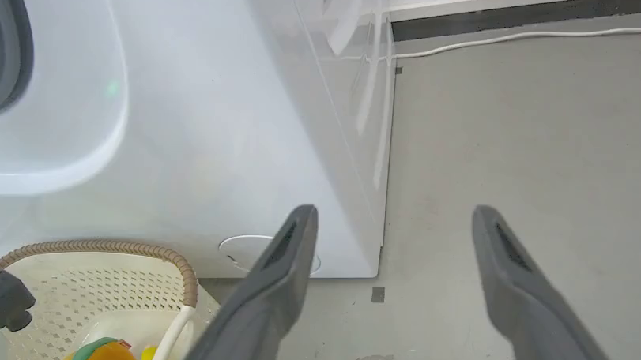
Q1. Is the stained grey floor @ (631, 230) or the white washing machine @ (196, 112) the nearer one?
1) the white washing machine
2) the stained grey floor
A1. 1

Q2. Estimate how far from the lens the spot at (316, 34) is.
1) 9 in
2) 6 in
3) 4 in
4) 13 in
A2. 4

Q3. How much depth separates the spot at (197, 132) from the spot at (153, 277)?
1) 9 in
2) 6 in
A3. 2

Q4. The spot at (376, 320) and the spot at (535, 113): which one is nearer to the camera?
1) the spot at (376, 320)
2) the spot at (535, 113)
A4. 1

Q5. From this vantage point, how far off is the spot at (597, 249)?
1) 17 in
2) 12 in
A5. 1

